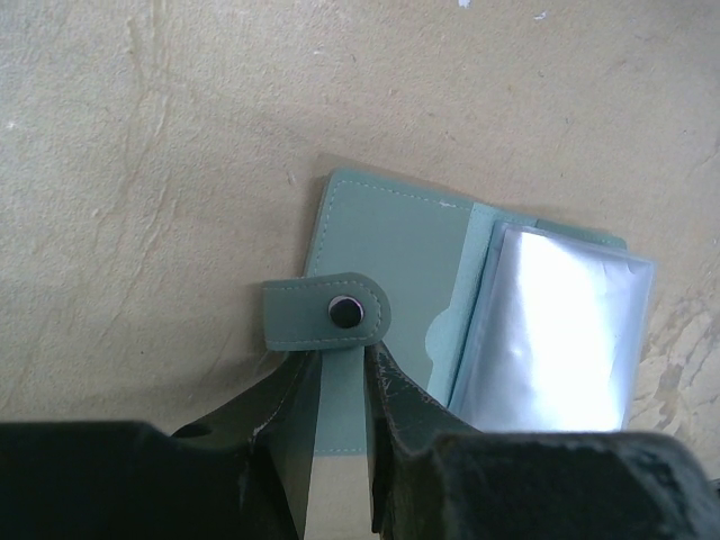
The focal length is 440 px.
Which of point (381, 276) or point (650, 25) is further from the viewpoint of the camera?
point (650, 25)

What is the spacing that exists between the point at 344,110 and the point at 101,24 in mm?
68

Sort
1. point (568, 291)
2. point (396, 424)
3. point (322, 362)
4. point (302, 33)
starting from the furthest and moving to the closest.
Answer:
point (568, 291)
point (322, 362)
point (302, 33)
point (396, 424)

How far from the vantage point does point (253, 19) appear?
4.82 inches

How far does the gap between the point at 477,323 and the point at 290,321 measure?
79mm

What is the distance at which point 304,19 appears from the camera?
0.421 ft

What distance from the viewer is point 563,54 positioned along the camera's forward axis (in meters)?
0.18

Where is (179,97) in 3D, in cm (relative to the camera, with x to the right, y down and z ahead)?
(-5.1, -4.8, 11.8)

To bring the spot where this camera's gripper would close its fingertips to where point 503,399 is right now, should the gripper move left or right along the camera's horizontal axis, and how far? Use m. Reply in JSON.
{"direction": "right", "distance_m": 0.065}

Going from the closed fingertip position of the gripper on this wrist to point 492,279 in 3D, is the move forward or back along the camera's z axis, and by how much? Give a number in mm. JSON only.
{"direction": "forward", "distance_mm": 27}

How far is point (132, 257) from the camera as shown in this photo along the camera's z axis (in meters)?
0.12

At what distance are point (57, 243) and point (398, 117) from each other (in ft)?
0.36

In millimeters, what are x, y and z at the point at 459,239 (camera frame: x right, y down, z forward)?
(36, -13, 170)

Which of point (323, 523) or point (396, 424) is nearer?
point (396, 424)

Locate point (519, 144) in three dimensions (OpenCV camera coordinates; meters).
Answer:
(0.062, -0.052, 0.176)

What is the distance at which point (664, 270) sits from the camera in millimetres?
245

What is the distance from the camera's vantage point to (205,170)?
0.13 m

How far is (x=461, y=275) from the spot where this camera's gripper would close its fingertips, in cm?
5.9

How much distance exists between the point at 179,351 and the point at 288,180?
0.206 ft

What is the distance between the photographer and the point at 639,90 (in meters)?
0.20

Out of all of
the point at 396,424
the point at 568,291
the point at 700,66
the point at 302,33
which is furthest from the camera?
the point at 700,66

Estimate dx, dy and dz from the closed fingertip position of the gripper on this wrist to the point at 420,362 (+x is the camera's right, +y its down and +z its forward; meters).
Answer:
(0.030, 0.011, 0.028)

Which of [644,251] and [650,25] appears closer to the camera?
[650,25]

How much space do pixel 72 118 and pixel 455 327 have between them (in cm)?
14.4

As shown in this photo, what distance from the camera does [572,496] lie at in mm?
30

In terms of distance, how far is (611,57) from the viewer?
18.9cm

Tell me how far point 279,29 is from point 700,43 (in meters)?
0.21
